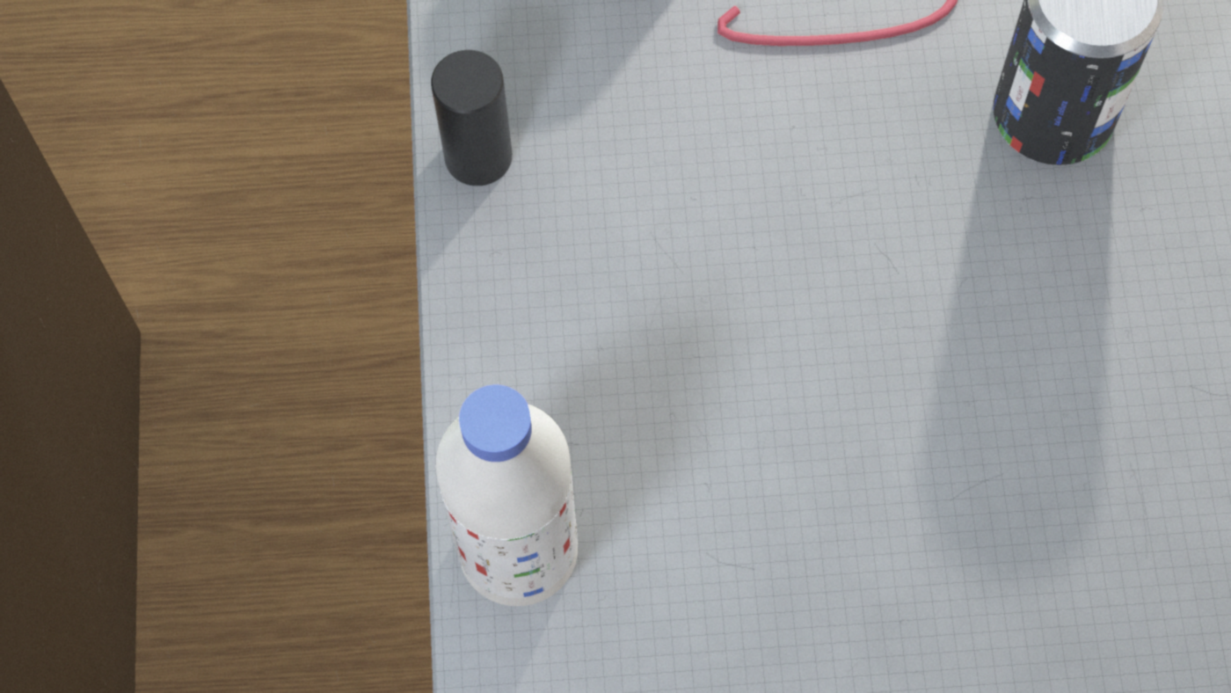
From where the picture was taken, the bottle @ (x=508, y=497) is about 92.7 cm away.
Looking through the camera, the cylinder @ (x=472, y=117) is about 107.5 cm away.
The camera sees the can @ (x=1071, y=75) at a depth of 105.6 cm.
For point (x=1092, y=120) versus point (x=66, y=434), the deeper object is point (x=66, y=434).
